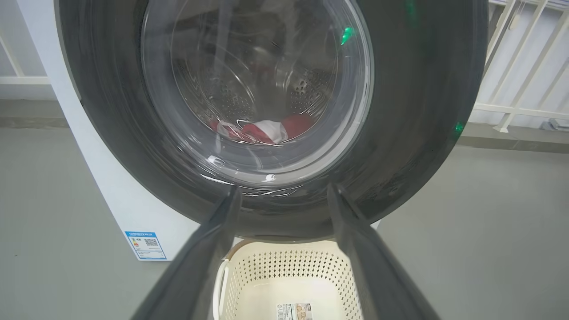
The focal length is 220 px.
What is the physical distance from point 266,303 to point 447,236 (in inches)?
24.73

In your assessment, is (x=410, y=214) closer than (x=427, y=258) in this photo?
No

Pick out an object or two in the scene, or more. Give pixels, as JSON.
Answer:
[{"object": "clothes", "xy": [262, 130]}, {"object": "drum", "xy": [306, 94]}]

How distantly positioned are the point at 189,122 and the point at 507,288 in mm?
911

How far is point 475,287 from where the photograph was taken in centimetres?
56.8

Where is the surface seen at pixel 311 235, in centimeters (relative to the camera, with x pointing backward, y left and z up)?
(-35.4, -4.4, -13.4)

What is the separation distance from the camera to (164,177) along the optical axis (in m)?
0.370

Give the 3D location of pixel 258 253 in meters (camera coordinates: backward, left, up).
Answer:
(-0.518, 0.060, -0.237)

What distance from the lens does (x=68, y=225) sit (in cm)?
65.3

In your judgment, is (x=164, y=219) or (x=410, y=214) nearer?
(x=164, y=219)

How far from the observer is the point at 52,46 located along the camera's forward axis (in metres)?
0.293

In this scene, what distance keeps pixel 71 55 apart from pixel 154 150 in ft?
0.525

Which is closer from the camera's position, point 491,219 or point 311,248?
point 311,248

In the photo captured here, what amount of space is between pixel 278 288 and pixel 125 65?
55.9cm

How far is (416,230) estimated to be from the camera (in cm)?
73.1

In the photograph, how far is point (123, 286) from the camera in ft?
1.703

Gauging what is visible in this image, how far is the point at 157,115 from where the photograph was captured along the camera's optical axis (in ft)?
1.135

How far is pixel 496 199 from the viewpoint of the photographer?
87.4 centimetres
